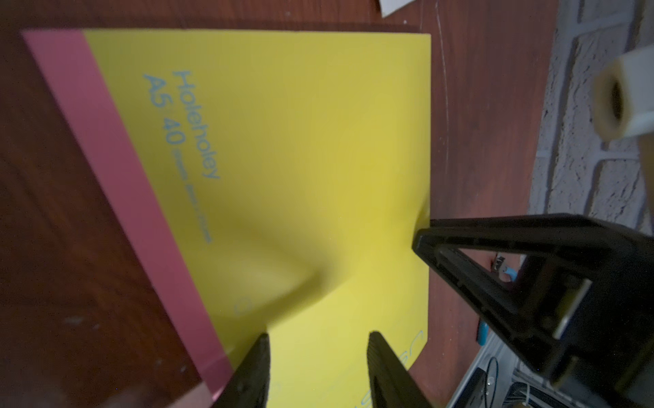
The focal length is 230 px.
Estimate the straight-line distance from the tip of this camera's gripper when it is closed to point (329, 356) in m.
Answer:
0.04

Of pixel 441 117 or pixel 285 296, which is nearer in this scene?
pixel 285 296

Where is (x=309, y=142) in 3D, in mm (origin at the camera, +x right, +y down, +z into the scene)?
(-5, -25, 93)

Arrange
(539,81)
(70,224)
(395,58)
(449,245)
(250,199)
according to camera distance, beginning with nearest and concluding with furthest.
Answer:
(70,224)
(250,199)
(395,58)
(449,245)
(539,81)

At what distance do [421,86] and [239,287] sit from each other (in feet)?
0.44

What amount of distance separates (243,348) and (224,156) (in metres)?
0.07

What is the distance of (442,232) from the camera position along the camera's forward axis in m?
0.14

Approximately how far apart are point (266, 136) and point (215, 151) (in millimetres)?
18

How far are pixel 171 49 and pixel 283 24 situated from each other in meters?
0.04

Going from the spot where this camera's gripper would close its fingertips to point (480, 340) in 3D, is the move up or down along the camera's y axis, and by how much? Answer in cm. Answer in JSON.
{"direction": "down", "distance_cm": 11.4}

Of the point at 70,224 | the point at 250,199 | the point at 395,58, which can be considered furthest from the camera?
the point at 395,58

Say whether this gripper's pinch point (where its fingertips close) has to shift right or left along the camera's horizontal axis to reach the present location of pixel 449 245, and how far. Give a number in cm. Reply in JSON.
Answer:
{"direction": "right", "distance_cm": 7.5}

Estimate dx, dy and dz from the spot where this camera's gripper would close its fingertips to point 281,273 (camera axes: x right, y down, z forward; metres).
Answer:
(-0.018, -0.024, 0.002)

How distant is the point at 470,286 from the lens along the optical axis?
0.416 feet

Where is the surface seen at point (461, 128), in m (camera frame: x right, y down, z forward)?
(0.105, -0.056, 0.173)

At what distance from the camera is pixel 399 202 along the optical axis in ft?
0.45

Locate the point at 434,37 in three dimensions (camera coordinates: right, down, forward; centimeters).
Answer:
(6.4, -9.3, 13.2)

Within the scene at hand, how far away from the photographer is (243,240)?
0.279 feet

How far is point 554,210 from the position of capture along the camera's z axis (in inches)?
14.44

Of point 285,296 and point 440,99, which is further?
point 440,99

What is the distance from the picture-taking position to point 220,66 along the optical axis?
0.07 meters

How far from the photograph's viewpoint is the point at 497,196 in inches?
9.84

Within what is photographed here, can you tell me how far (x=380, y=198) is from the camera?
0.413 ft

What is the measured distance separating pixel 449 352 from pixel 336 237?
23.4cm

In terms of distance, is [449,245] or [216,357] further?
[449,245]

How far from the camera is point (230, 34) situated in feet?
0.23
